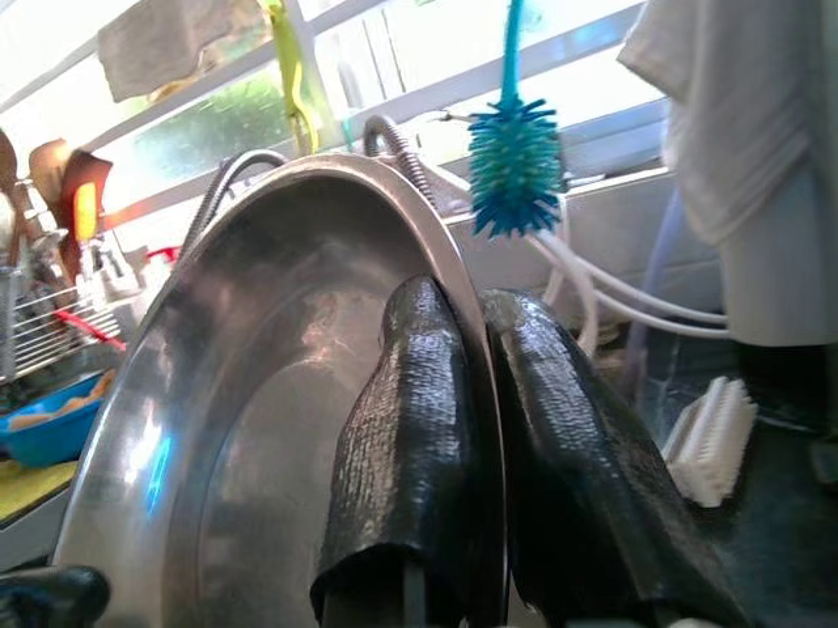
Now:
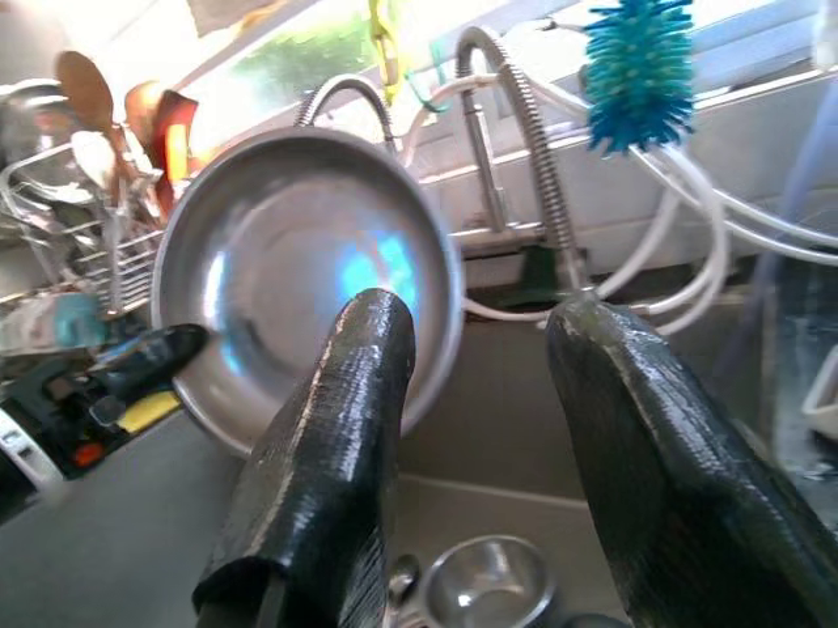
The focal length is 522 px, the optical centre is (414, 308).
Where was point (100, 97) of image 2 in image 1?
[2, 155]
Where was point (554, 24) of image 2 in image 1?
[449, 116]
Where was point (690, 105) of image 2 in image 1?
[556, 198]
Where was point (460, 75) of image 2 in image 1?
[367, 153]
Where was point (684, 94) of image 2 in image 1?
[550, 190]
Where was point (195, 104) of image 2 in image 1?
[109, 164]
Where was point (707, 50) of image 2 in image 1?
[583, 143]
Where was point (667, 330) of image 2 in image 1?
hidden
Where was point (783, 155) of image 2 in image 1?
[645, 236]
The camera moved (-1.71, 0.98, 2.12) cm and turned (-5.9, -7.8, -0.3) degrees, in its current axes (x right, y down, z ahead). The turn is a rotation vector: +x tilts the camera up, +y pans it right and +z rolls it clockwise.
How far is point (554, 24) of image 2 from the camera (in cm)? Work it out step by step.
Same point in image 1: (449, 116)
Lens distortion: small
Corrected for the turn = (449, 116) rotated by (5.9, 7.8, 0.3) degrees = (526, 48)
Parallax in x = 526 - 554 = -28 px
Pixels from centre = 526 - 414 = 112 px
Depth = (focal length * move right - pixels from centre * move ahead) / parallax = (522 * (-1.71) - 112 * 2.12) / (-28) = (-892.62 - 237.44) / (-28) = -1130.06 / (-28) = 40.4 cm
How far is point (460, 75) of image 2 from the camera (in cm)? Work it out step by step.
Same point in image 1: (367, 153)
Lens distortion: small
Corrected for the turn = (367, 153) rotated by (5.9, 7.8, 0.3) degrees = (439, 93)
Parallax in x = 439 - 460 = -21 px
Pixels from centre = 439 - 414 = 25 px
Depth = (focal length * move right - pixels from centre * move ahead) / parallax = (522 * (-1.71) - 25 * 2.12) / (-21) = (-892.62 - 53) / (-21) = -945.62 / (-21) = 45.0 cm
